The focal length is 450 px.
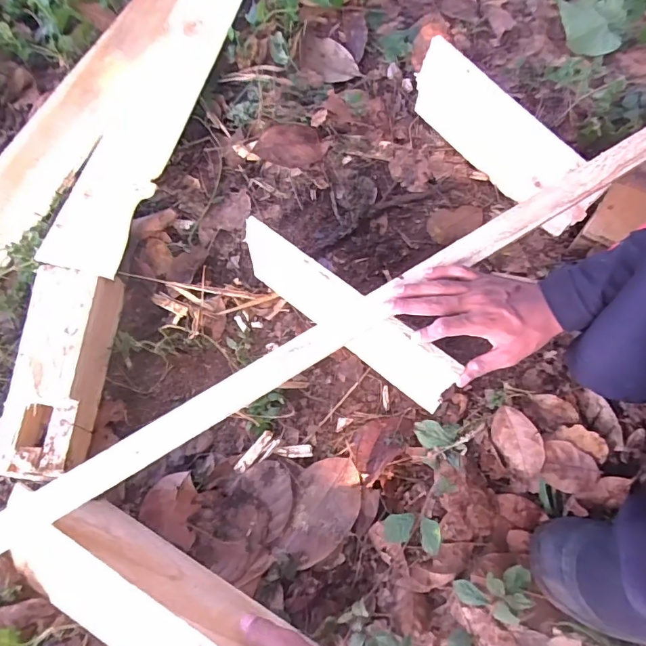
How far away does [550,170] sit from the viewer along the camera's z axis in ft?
1.91

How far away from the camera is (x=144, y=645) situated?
472mm

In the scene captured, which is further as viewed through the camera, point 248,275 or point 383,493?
point 248,275

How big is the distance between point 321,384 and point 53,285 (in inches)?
14.40

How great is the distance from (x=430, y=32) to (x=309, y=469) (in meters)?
0.74

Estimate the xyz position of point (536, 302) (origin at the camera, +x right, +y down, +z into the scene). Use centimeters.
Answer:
(21.2, -2.1, 44.5)

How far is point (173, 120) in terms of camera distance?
69.7 centimetres

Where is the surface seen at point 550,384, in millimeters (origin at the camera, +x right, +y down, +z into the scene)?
(289, 78, 568)

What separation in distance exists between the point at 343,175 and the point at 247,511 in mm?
497

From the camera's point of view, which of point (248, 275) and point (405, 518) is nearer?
point (405, 518)

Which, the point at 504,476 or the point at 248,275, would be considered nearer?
the point at 504,476

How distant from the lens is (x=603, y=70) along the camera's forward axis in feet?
2.25

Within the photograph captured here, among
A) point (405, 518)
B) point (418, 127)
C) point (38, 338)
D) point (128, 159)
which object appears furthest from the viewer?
point (418, 127)

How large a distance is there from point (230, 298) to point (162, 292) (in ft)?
0.32

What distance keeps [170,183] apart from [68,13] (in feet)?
1.25

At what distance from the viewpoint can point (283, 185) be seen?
27.38 inches

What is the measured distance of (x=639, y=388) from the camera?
1.453ft

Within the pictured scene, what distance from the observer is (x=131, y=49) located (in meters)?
0.76

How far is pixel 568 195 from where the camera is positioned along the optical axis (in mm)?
520

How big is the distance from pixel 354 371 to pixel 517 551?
0.27m

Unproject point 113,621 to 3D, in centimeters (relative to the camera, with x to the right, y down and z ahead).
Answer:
(-22.2, 31.7, 47.5)

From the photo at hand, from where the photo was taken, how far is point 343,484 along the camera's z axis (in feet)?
1.74

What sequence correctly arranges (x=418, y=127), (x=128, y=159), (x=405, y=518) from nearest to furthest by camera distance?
(x=405, y=518)
(x=128, y=159)
(x=418, y=127)
